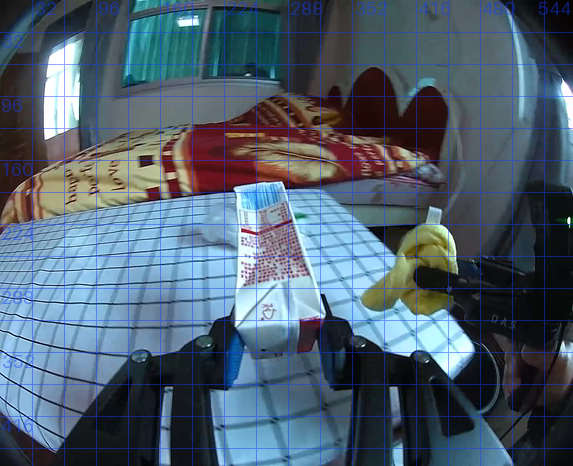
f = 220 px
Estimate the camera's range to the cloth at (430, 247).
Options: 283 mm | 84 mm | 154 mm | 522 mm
154 mm
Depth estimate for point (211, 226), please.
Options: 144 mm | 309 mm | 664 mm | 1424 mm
309 mm
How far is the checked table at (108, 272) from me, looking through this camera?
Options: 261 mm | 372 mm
261 mm
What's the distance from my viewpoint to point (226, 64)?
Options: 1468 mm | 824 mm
1468 mm
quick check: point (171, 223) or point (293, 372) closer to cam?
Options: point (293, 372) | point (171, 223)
point (293, 372)
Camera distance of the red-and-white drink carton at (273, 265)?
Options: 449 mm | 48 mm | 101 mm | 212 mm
101 mm
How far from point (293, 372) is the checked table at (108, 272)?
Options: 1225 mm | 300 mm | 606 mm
300 mm
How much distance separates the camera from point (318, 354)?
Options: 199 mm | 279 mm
199 mm
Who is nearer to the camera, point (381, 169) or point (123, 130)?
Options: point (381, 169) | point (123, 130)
point (381, 169)
